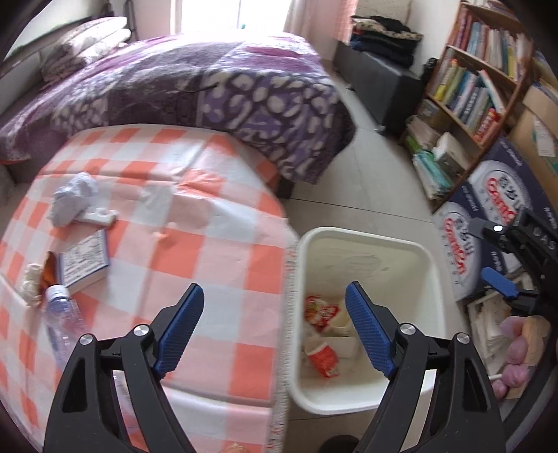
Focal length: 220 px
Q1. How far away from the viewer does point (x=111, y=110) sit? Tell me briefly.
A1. Point (x=111, y=110) appears at a camera distance of 13.6 in.

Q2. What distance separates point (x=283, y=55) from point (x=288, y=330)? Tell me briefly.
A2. The straight-line distance between point (x=283, y=55) and point (x=288, y=330) is 25.9 in.

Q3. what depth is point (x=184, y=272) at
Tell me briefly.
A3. The camera sees point (x=184, y=272) at a depth of 8.6 in.

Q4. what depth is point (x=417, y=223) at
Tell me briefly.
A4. Looking through the camera, point (x=417, y=223) is about 26.8 in away.

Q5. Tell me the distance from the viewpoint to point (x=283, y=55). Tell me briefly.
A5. The image puts point (x=283, y=55) at a depth of 18.3 in.

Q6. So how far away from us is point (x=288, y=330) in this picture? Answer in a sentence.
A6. Relative to the camera, point (x=288, y=330) sits at a depth of 7.9 in.

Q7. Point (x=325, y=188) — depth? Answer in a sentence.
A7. The distance between the camera and point (x=325, y=188) comes out to 27.4 in.

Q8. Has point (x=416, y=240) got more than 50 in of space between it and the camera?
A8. No.

